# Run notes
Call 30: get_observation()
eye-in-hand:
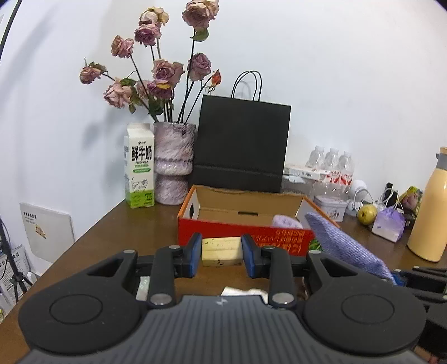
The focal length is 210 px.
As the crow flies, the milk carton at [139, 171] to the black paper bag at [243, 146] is 29 cm.
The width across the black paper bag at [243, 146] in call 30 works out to 25 cm.
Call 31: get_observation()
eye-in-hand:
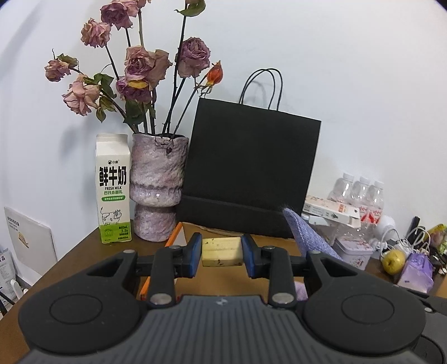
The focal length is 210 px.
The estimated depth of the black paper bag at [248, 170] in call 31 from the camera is 40 cm.
